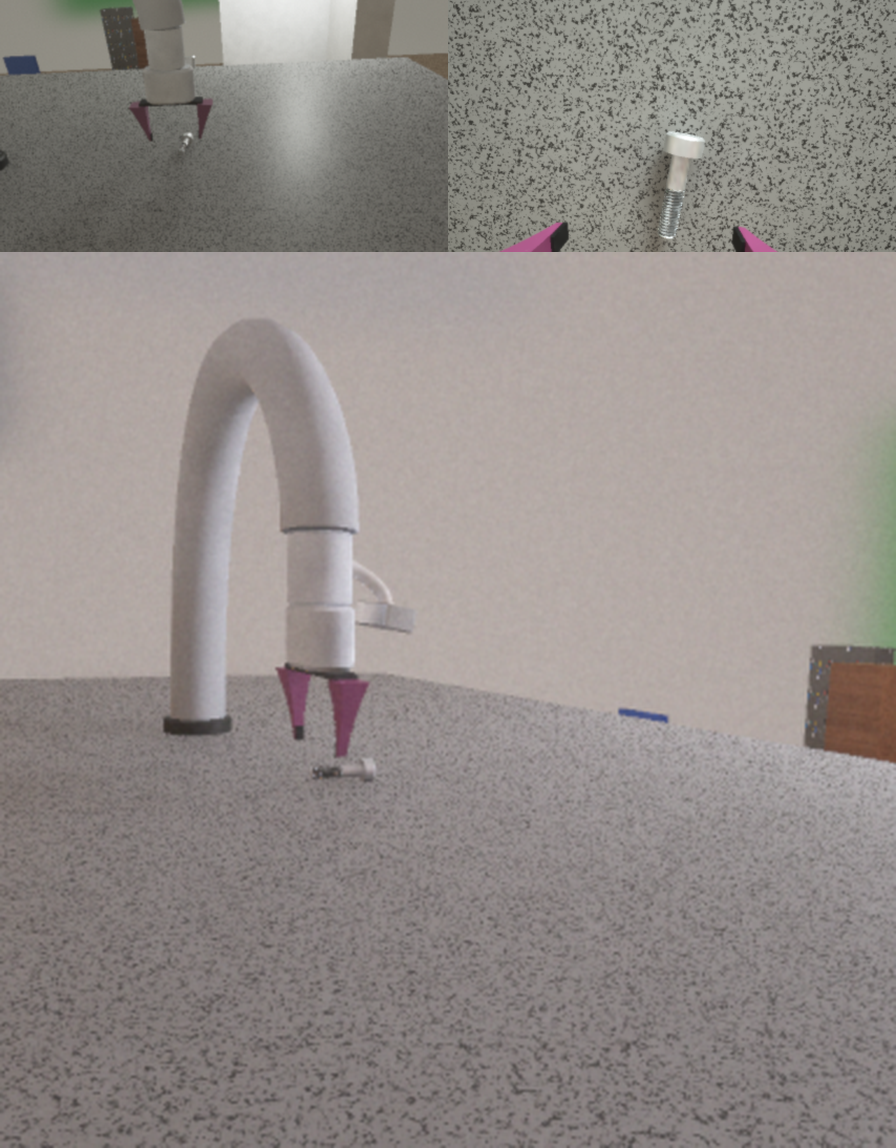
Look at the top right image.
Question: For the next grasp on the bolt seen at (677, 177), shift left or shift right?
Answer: For the bolt seen at (677, 177), it's right.

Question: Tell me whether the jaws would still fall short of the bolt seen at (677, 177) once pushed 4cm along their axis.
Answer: no

